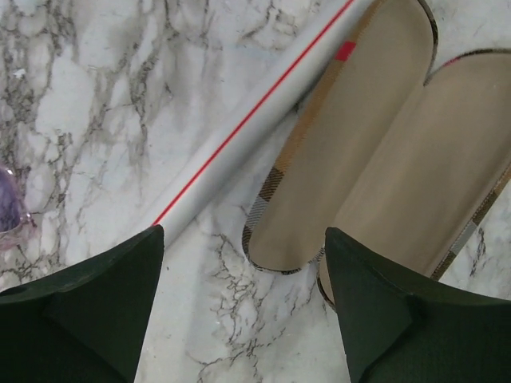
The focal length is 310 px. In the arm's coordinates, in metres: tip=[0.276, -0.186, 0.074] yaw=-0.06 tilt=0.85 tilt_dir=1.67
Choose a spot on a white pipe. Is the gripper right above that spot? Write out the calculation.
White pipe: at (256, 116)
Going straight down, the gripper lands at: (248, 231)
Error right in the picture ≈ 0.001 m
Error up in the picture ≈ 0.062 m
Picture right, in the arm's axes = (cos(yaw), sin(yaw)) = (cos(-0.06), sin(-0.06)) = (0.998, -0.060)
Picture up, in the arm's axes = (-sin(yaw), cos(yaw)) = (0.060, 0.998)
Move = error right × picture right + error up × picture up = 0.001 × (0.998, -0.060) + 0.062 × (0.060, 0.998) = (0.005, 0.062) m
Target = tip + move = (0.276, -0.186) + (0.005, 0.062) = (0.281, -0.124) m
Length of the move = √(0.005² + 0.062²) = 0.062 m
Lined up (within 0.02 m)? 0.062 ≥ 0.02, so no
